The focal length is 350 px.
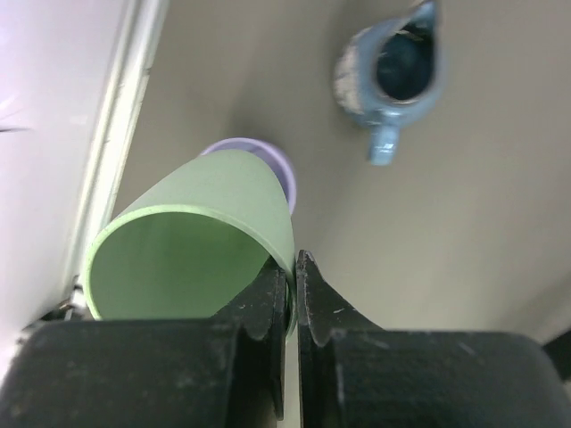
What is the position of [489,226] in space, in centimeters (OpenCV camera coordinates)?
(19.9, 1.1, 34.6)

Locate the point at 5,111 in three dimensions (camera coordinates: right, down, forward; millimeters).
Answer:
(-234, -85, 284)

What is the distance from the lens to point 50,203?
378 mm

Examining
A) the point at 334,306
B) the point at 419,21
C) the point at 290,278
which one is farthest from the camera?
the point at 419,21

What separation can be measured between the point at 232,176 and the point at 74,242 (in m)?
0.366

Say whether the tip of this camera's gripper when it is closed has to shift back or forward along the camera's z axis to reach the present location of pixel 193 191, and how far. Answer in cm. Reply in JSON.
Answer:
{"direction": "back", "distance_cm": 2.2}

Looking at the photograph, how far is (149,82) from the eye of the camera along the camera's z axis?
344mm

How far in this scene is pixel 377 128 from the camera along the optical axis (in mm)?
270

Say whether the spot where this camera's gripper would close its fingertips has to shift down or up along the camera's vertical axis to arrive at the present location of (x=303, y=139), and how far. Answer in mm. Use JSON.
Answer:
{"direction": "up", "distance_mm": 93}

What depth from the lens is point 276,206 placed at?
0.154 m

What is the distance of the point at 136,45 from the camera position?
13.54 inches

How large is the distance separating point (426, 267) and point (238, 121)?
0.245 m

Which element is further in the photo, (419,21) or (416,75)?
(416,75)

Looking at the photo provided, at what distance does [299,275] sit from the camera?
11.2 centimetres

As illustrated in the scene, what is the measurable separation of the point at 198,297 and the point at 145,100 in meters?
0.257

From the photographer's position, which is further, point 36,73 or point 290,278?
point 36,73

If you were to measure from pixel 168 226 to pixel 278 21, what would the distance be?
23.8 cm

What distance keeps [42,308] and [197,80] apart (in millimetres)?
357

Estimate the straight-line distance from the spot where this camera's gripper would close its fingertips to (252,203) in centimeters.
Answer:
3.1

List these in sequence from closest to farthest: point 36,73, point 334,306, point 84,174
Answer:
1. point 334,306
2. point 36,73
3. point 84,174

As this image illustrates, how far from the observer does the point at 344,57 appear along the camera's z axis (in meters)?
0.298

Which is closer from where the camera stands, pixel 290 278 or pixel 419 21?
pixel 290 278

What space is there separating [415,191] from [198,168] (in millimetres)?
251

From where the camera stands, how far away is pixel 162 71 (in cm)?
34.0

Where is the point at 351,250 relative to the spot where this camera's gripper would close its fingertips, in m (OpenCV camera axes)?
(0.064, 0.018, 0.217)

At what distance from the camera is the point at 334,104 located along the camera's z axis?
1.089ft

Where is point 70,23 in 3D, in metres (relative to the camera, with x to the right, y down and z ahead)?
(-0.194, -0.169, 0.304)
